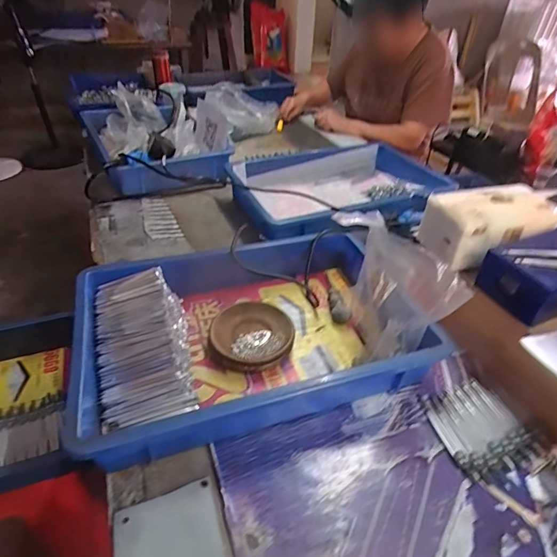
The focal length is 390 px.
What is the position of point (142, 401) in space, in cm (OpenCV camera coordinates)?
(-15.3, 13.8, 43.8)

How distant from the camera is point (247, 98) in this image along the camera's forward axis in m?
1.257

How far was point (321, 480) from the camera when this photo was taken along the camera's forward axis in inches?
16.26

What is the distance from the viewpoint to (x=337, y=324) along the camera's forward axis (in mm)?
585

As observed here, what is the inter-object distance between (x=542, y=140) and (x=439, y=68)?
0.444 meters

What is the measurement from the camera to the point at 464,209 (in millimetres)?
507

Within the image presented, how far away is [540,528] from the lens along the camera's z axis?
38.5 centimetres

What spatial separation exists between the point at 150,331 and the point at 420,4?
119.9 centimetres

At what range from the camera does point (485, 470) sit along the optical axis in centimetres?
42.5

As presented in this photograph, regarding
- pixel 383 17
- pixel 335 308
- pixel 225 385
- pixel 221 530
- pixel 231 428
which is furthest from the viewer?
pixel 383 17

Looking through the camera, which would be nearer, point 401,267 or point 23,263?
point 401,267

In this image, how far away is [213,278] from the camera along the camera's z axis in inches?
24.63

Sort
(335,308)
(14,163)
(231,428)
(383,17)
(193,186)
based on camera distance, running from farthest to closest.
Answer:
(14,163)
(383,17)
(193,186)
(335,308)
(231,428)

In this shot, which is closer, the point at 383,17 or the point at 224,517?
the point at 224,517

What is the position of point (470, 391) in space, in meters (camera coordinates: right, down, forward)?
(0.248, 0.146, 0.503)

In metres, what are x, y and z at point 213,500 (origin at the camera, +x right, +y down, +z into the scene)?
(-0.065, 0.221, 0.388)

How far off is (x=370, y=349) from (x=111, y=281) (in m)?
0.369

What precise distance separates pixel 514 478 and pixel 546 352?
5.56 inches

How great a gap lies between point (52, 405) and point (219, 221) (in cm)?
43.1

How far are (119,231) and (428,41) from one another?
0.977 m

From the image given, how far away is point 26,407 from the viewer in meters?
0.608

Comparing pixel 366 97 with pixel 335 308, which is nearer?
pixel 335 308

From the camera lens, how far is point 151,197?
0.860 meters
